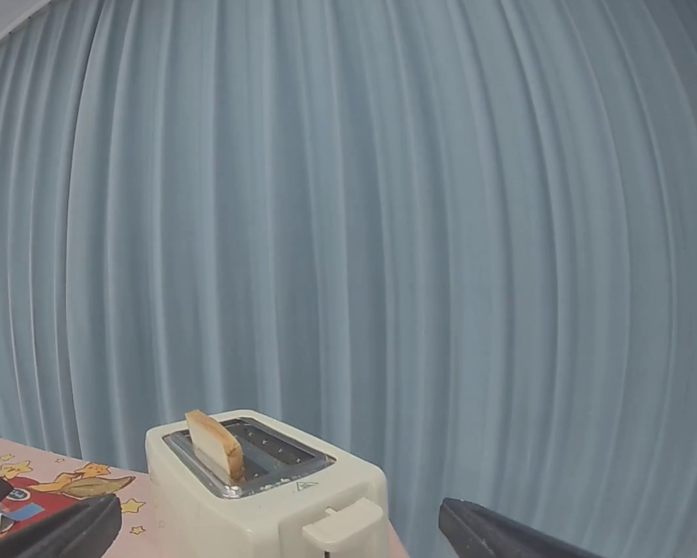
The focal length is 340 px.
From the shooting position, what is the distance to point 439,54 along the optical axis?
982 millimetres

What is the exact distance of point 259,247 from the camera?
0.970 m

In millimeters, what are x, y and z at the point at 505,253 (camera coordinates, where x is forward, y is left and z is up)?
(936, -437, 79)

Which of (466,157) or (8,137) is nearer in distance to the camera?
(466,157)

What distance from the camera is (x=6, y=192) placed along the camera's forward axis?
109.5 centimetres

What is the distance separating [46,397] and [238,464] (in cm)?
141.4

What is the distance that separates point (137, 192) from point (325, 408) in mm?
952

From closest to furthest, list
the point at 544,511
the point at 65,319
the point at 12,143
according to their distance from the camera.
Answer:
the point at 544,511
the point at 65,319
the point at 12,143

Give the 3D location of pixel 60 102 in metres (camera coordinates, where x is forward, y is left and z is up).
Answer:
(1.075, 1.175, 0.827)

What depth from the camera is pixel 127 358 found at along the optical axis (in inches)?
38.41

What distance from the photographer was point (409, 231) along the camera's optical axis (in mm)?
962

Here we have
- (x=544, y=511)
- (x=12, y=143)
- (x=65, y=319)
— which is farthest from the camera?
(x=12, y=143)

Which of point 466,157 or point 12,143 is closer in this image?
point 466,157

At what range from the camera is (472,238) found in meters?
0.946

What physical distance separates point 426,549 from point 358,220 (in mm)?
1045

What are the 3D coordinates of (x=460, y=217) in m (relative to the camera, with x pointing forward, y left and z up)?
(0.952, -0.313, 0.173)

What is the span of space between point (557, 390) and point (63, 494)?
3.888 feet

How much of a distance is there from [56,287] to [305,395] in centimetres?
102.2

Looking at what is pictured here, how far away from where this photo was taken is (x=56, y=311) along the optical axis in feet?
3.201

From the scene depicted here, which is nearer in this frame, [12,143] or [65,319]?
[65,319]

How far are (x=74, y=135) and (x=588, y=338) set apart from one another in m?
1.916

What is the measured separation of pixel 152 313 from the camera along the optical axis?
3.212 feet

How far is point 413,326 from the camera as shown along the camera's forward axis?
0.950 meters
